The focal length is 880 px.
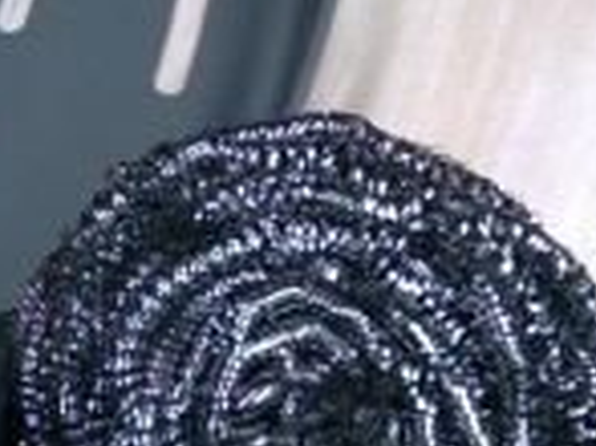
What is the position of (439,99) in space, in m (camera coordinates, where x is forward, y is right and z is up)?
(0.217, 0.033, 0.029)

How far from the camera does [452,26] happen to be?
8.75 inches

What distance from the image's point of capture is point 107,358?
0.254 feet

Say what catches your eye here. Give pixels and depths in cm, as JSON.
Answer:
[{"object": "steel scourer", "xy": [318, 439], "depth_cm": 7.7}]

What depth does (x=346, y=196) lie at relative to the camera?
0.080 metres

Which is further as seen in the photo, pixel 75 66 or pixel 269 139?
pixel 75 66

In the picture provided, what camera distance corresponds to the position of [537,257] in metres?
0.082

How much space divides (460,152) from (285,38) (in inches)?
1.93

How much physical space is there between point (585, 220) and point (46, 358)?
0.163 m

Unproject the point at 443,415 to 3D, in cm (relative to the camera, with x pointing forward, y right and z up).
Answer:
(7.8, 1.3, -1.7)

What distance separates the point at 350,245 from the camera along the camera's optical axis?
0.260 feet

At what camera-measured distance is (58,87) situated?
20.5 centimetres

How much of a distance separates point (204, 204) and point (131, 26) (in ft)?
0.465

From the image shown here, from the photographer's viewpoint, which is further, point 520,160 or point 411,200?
point 520,160

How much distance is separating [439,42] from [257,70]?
0.045m

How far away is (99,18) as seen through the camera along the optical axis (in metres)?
0.211

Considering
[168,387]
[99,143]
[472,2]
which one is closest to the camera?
[168,387]

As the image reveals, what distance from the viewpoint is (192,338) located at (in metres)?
0.077
